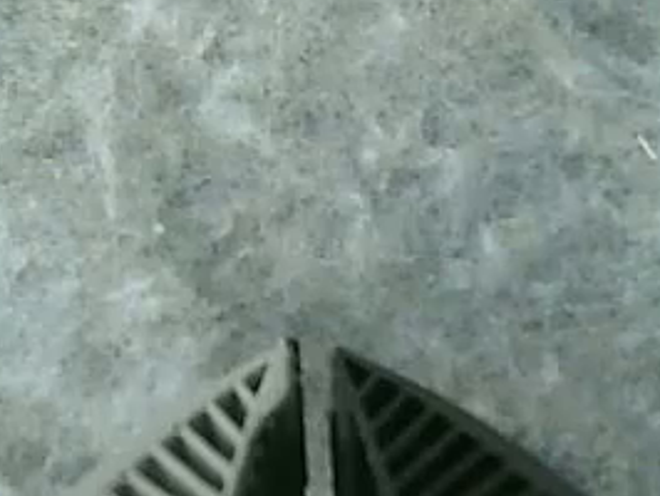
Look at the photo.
Q: Is it more than 30 centimetres from the camera to the spot at pixel (480, 112)? Answer yes or no.
A: No
Q: the depth at the spot at pixel (63, 95)? Use cm. Leave out the unit.
A: 17.4
Q: I want to know how far the spot at pixel (43, 231) is from the camera. Use cm. Leave out the unit.
A: 16.9
Q: If I'm looking through this camera, how far away is the spot at pixel (60, 388)? Use cm. Leave out the unit.
A: 16.3
Q: What distance separates the spot at pixel (626, 482) from the camera? Use cm. Leave out the unit.
A: 14.7
Q: How far away from the viewer does the spot at pixel (395, 355) sit? Use cm. Leave out the unit.
A: 15.6
Q: Estimate the camera's range to the spot at pixel (529, 115). Use cm. Leave out the unit.
A: 16.0
